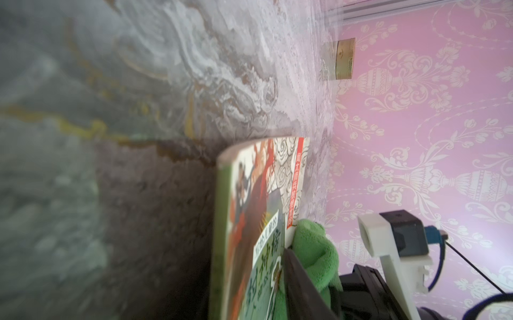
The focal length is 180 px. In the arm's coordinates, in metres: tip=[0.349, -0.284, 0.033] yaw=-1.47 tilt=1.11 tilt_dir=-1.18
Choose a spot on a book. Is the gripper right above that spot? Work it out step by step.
Book: at (260, 167)
Where the gripper would land: (254, 258)
Offset right in the picture: about 0.003 m
Offset up in the picture: about 0.047 m
Picture right, in the arm's axes = (cos(yaw), sin(yaw)) = (cos(-1.47), sin(-1.47)) = (0.101, -0.995)
Picture up, in the arm's axes = (-sin(yaw), cos(yaw)) = (0.995, 0.101)
Move = offset right * picture right + offset up * picture up = 0.003 * (0.101, -0.995) + 0.047 * (0.995, 0.101) = (0.047, 0.002) m
Target = tip + move = (0.349, -0.284) + (0.047, 0.002) = (0.396, -0.282) m
Length of the move = sqrt(0.047^2 + 0.002^2) = 0.047 m
Lined up (within 0.02 m)? 0.047 >= 0.02, so no
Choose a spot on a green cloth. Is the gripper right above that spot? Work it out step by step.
Green cloth: at (314, 249)
Where the gripper would land: (254, 258)
Offset right in the picture: about 0.106 m
Offset up in the picture: about -0.062 m (measured in the arm's xy plane; from this camera angle, the point appears above the landing spot)
Picture right, in the arm's axes = (cos(yaw), sin(yaw)) = (cos(-1.47), sin(-1.47)) = (0.101, -0.995)
Picture up, in the arm's axes = (-sin(yaw), cos(yaw)) = (0.995, 0.101)
Move = offset right * picture right + offset up * picture up = 0.106 * (0.101, -0.995) + (-0.062) * (0.995, 0.101) = (-0.051, -0.112) m
Target = tip + move = (0.349, -0.284) + (-0.051, -0.112) = (0.298, -0.396) m
Length of the move = sqrt((-0.051)^2 + (-0.112)^2) = 0.123 m
Lined up (within 0.02 m)? 0.123 >= 0.02, so no
